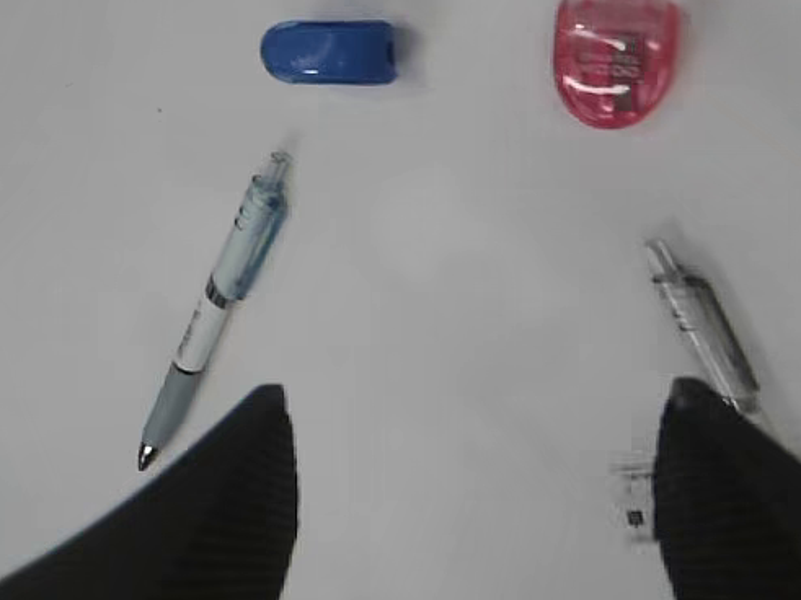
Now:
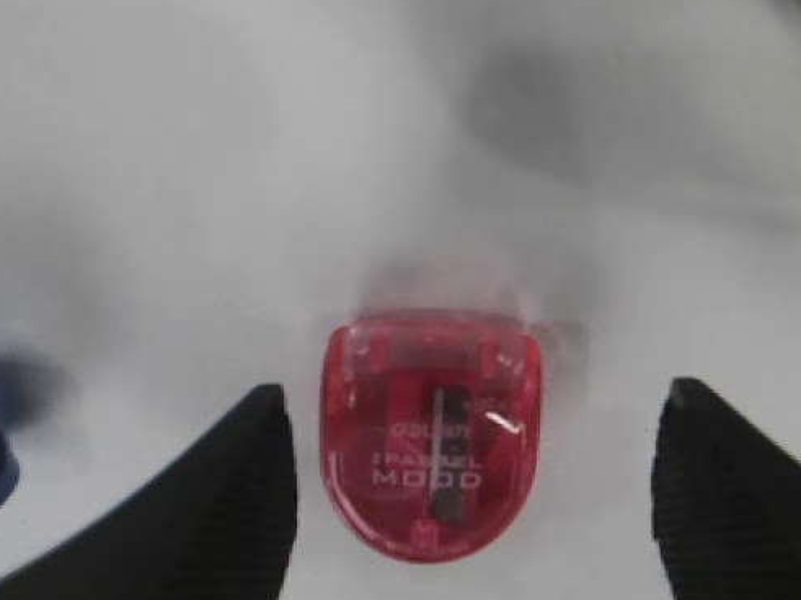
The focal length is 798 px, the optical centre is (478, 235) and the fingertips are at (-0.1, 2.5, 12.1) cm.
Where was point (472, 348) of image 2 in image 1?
[640, 5]
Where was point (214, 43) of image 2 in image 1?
out of view
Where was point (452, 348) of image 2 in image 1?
[629, 5]
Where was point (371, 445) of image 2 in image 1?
[580, 55]
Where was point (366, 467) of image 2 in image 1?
[576, 68]
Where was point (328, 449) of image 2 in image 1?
[557, 58]
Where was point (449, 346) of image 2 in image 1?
[627, 4]
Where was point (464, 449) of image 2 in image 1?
[632, 63]
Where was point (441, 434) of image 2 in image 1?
[619, 52]
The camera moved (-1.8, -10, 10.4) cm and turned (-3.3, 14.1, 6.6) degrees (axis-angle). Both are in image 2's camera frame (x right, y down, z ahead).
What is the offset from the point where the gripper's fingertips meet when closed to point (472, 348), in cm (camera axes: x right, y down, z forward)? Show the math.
Match in image 1: (640, 5)
Lens distortion: small
With the camera's turn undone = (640, 5) rotated by (3.3, -14.1, -6.6) degrees = (413, -48)
Disparity in y = -48 − 348 = -396 px
Pixels from centre = -48 − 235 = -283 px
Depth = (focal length × move down − pixels from centre × move ahead) ÷ disparity = (798 × (-10) − (-283) × 10.4) ÷ (-396) = (-7980 − (-2943.2)) ÷ (-396) = -5036.8 ÷ (-396) = 12.7 cm
Right of the camera = (x − centre x) × depth ÷ focal length = (472 − 478) × 12.7 ÷ 798 = -0.1 cm
Down from the camera = (y − centre y) × depth ÷ focal length = (348 − 235) × 12.7 ÷ 798 = 1.8 cm
Offset = (right, down, depth) − fingertips = (-0.1, 1.8, 12.7) − (-0.1, 2.5, 12.1) = (0.0, -0.7, 0.6) cm
Between the fingers? maybe
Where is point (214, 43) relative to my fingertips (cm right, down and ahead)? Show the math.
Match in image 1: out of view, so can't triangulate
Depth ≈ 12.9 cm
Right of the camera = (x − centre x) × depth ÷ focal length = (214 − 478) × 12.9 ÷ 798 = -4.3 cm
Down from the camera = (y − centre y) × depth ÷ focal length = (43 − 235) × 12.9 ÷ 798 = -3.1 cm
Offset = (right, down, depth) − fingertips = (-4.3, -3.1, 12.9) − (-0.1, 2.5, 12.1) = (-4.2, -5.6, 0.8) cm
Between the fingers? no
